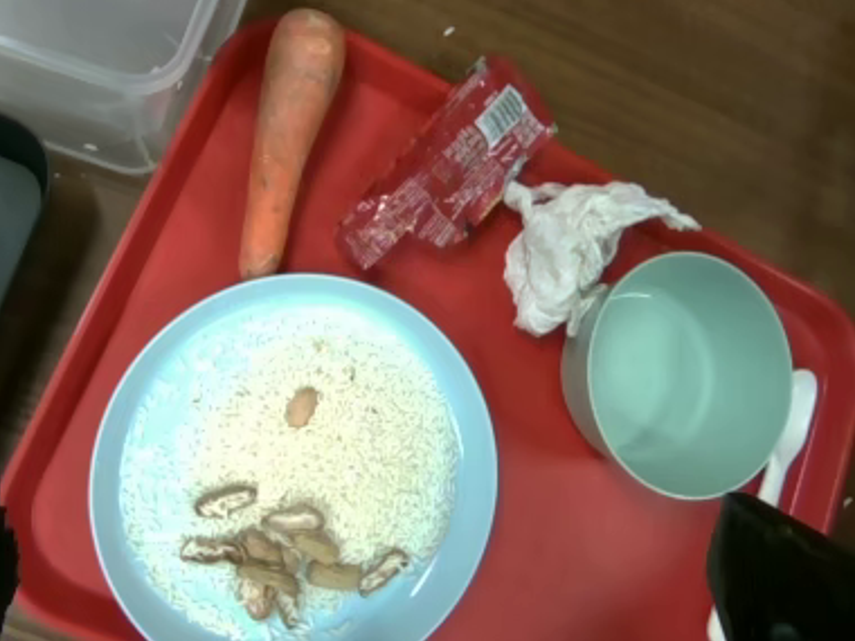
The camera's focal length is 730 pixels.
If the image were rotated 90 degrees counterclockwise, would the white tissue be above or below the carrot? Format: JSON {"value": "above"}
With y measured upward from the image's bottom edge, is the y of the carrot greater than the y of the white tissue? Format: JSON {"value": "yes"}
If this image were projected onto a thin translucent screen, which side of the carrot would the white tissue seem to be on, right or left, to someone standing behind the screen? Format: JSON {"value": "left"}
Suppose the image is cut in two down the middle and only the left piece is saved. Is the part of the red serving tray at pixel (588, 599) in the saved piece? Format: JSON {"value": "no"}
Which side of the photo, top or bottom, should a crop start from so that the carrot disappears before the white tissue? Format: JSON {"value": "top"}
